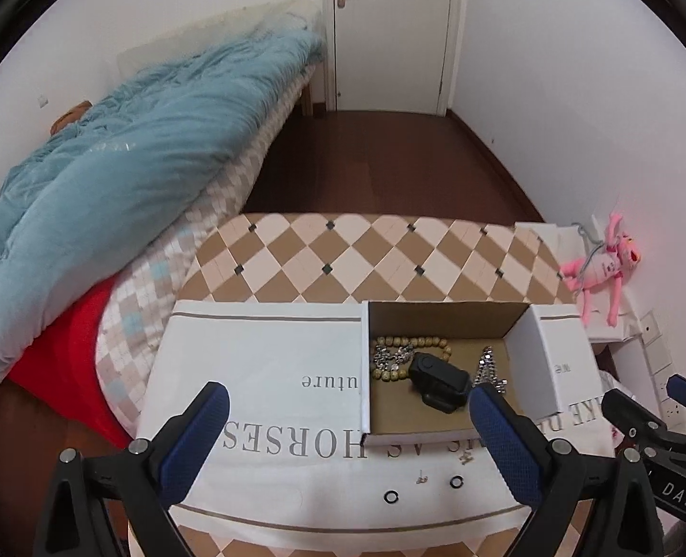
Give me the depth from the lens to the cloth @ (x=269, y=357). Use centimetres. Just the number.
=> 30.2
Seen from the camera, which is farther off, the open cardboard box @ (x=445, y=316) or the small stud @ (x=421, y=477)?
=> open cardboard box
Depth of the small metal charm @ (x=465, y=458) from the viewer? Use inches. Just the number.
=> 8.9
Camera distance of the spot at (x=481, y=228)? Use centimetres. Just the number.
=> 43.1
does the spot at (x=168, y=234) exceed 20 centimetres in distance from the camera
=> yes
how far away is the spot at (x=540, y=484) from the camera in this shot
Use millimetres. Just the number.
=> 49
